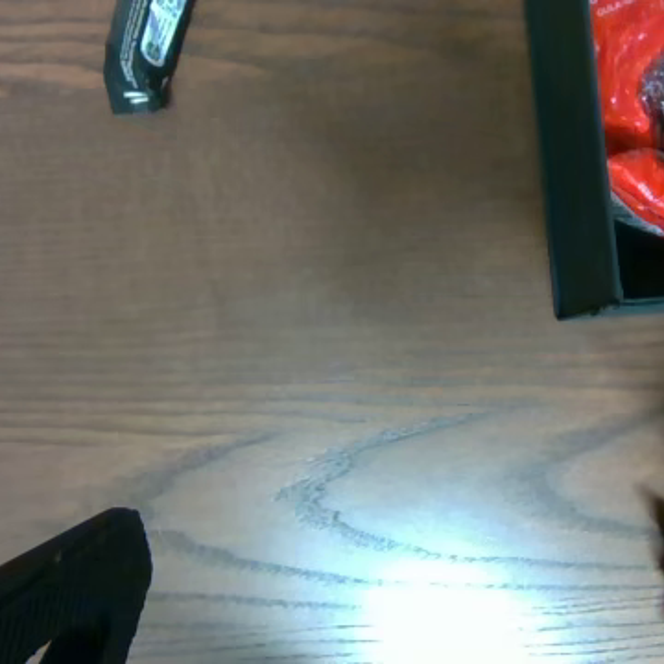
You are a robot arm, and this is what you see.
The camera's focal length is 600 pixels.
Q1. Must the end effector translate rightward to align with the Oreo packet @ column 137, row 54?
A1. No

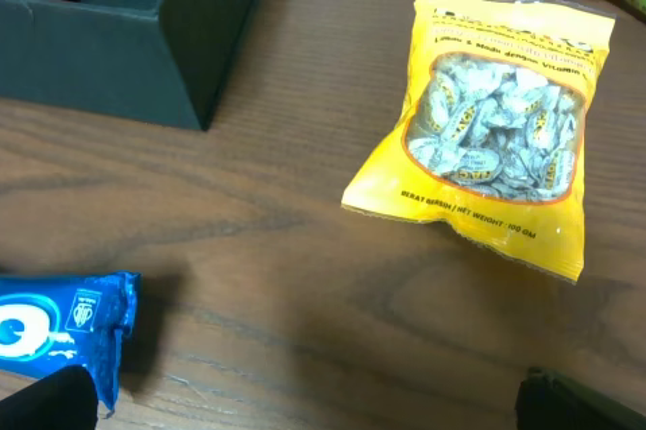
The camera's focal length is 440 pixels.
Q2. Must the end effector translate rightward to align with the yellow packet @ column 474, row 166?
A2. Yes

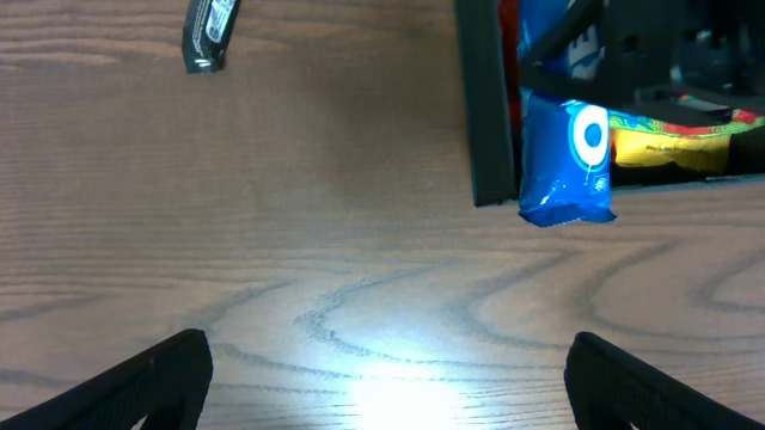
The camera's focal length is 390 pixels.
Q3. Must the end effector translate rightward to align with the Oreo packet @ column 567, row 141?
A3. Yes

